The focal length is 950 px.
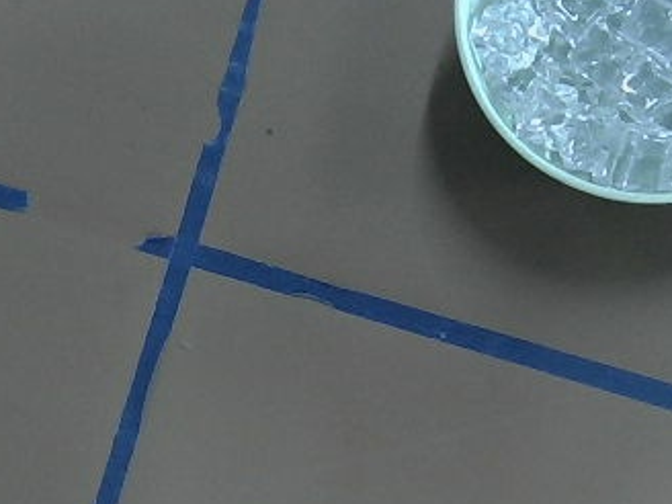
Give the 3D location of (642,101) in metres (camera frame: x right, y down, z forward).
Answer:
(0.109, -0.053, 0.335)

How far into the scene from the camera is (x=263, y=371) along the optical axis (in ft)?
1.271

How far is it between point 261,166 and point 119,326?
3.50 inches

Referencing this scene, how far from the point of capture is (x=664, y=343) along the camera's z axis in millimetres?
358

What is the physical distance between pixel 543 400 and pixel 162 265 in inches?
6.52

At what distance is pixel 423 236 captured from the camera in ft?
1.248

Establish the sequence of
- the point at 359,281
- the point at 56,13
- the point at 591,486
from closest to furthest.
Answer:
the point at 591,486 → the point at 359,281 → the point at 56,13

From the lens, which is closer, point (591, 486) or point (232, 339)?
point (591, 486)

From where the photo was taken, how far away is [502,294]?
372 mm

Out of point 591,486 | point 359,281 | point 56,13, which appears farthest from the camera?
point 56,13

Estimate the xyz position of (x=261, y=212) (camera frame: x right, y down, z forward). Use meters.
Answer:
(-0.030, -0.016, 0.394)

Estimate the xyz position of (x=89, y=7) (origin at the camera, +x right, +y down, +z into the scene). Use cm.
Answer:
(-10.3, -10.2, 41.8)

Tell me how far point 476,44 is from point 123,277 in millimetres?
174

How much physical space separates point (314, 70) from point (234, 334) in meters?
0.113

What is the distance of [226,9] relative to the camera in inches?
15.98

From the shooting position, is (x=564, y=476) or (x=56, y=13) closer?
(x=564, y=476)

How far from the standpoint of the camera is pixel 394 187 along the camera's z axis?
15.15 inches

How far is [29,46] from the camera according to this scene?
1.382ft

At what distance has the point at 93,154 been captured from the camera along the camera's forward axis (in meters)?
0.411

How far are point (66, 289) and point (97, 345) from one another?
0.027 meters

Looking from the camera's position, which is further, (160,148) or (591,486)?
(160,148)

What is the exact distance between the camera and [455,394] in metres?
0.372

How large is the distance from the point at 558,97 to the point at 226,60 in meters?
0.142
